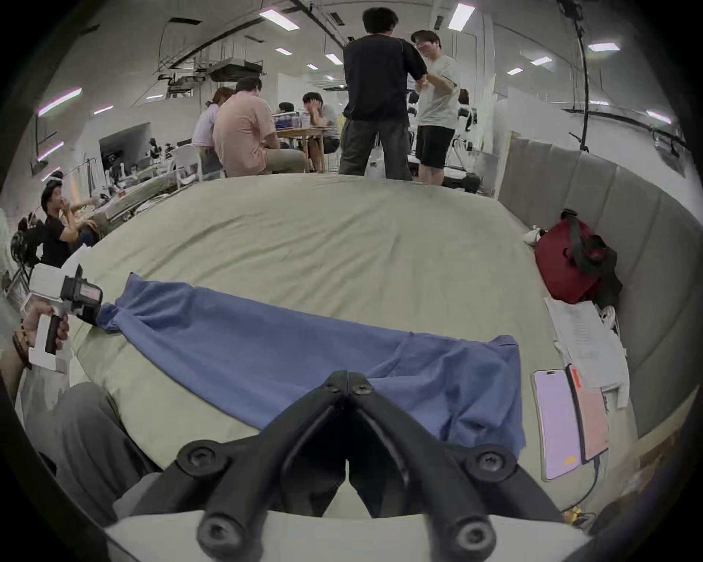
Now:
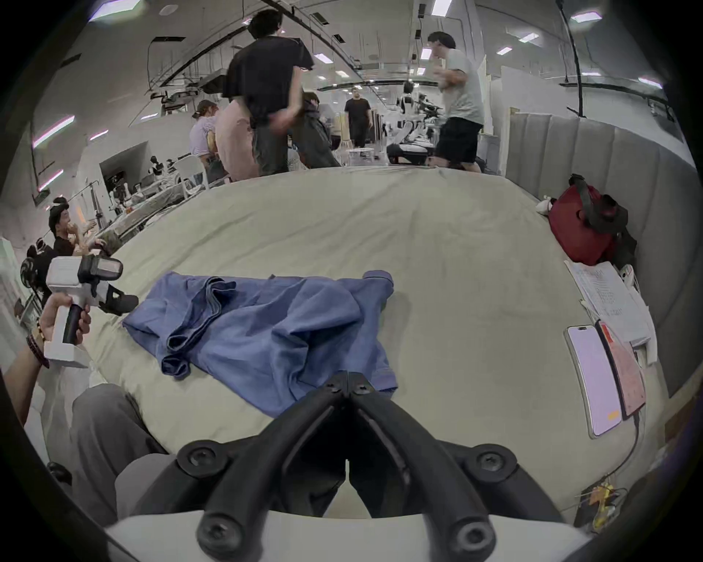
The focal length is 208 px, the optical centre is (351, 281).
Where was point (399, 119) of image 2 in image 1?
hidden
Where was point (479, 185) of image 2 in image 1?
[469, 209]
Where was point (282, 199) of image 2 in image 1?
[271, 206]
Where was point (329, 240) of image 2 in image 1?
[310, 259]
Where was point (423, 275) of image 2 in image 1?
[397, 305]
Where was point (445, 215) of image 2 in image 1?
[429, 239]
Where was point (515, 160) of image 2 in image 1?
[509, 184]
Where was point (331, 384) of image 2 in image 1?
on the gripper
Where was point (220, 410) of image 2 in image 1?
[196, 421]
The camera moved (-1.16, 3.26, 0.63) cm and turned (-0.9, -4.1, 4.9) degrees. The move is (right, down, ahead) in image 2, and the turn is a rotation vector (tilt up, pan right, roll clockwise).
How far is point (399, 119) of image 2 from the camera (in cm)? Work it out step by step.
Same point in image 1: hidden, so can't triangulate
Depth by eye: about 282.3 cm
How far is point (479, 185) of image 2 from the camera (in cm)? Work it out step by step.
Same point in image 1: (469, 209)
Lens distortion: too large to triangulate
Depth by eye: about 61.9 cm
